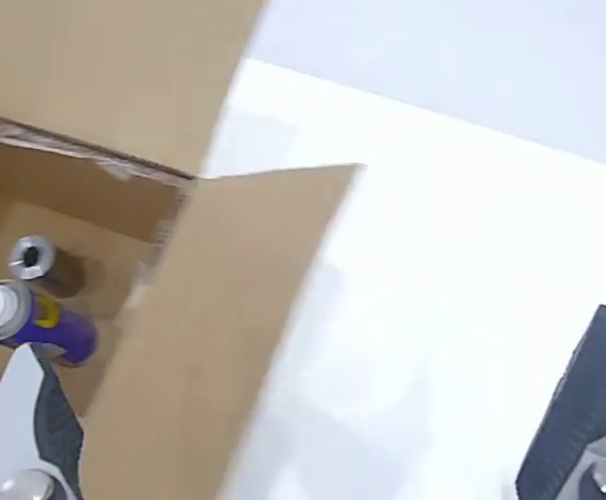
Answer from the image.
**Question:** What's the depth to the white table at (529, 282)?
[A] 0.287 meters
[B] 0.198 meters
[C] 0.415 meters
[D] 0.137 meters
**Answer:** [C] 0.415 meters

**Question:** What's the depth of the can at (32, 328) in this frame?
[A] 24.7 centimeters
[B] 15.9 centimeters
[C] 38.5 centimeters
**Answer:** [C] 38.5 centimeters

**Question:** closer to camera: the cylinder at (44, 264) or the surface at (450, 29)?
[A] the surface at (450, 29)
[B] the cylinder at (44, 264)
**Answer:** [B] the cylinder at (44, 264)

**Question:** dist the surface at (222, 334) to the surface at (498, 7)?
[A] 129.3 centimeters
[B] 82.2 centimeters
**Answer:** [A] 129.3 centimeters

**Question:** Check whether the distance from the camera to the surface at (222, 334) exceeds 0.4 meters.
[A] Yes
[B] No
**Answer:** [B] No

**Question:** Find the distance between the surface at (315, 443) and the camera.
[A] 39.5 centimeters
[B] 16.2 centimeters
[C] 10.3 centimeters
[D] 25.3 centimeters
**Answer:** [A] 39.5 centimeters

